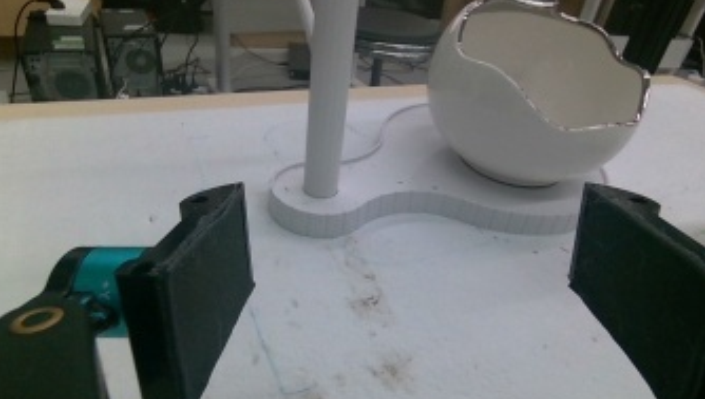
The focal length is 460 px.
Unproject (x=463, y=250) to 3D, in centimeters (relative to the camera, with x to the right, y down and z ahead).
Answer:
(6.4, 2.9, 26.0)

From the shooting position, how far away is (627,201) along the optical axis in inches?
3.58

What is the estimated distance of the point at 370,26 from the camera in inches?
45.09

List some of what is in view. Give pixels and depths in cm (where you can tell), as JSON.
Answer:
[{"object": "eggshell bowl", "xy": [537, 91]}, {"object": "post", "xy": [330, 70], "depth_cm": 22.6}]

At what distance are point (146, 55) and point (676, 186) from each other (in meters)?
1.540

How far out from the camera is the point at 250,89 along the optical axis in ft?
6.843

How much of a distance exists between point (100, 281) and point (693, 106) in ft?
2.194

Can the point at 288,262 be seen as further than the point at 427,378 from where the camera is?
Yes

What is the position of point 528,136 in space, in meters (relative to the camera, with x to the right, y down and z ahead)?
(0.099, -0.035, 0.252)

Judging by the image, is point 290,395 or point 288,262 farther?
point 288,262

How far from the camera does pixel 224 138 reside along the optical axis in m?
0.334

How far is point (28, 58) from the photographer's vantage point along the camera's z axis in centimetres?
121.7

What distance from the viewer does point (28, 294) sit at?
20.0 cm

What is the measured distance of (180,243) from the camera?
74mm

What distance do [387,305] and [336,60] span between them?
12.1cm

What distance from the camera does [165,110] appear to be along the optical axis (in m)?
0.367

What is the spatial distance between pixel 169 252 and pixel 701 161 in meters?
0.487

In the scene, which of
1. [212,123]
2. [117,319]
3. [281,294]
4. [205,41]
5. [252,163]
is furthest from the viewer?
[205,41]
